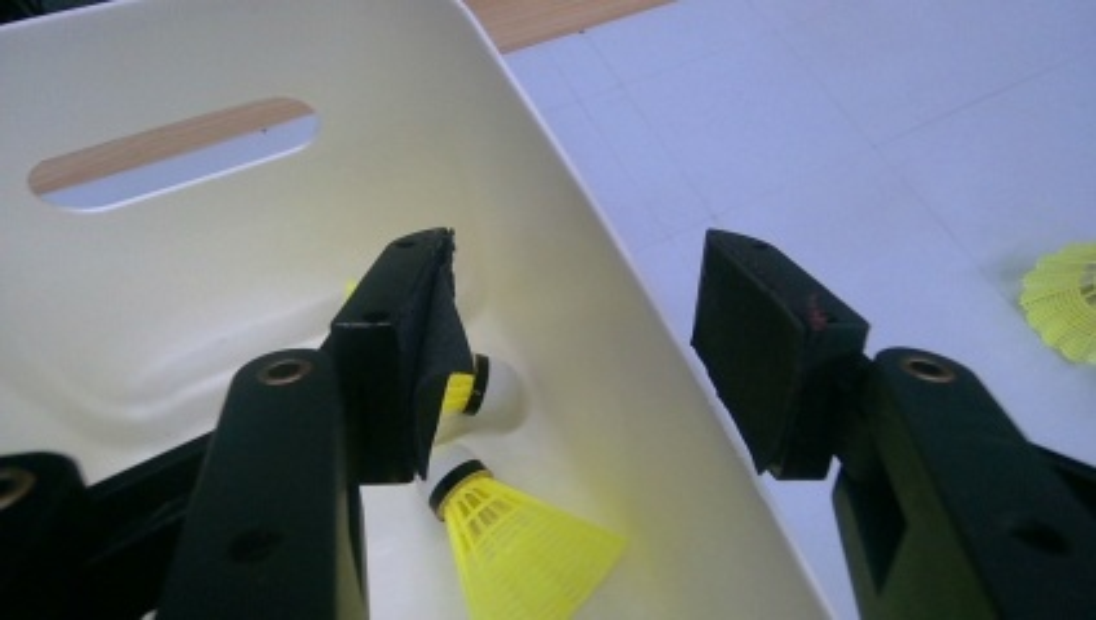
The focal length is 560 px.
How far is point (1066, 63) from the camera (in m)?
0.381
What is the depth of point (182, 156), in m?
0.293
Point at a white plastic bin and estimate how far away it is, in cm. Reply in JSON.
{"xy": [161, 288], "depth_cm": 21.8}
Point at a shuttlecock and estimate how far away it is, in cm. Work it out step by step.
Location: (1061, 282)
Endpoints: (1057, 254), (1057, 347)
Size in pixels = 347 - 254 = 93 px
True size ≈ 5.0 cm
Distance = focal length · true size / size in pixels = 560 · 5.0 / 93 = 30.1 cm
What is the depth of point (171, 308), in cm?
22.9
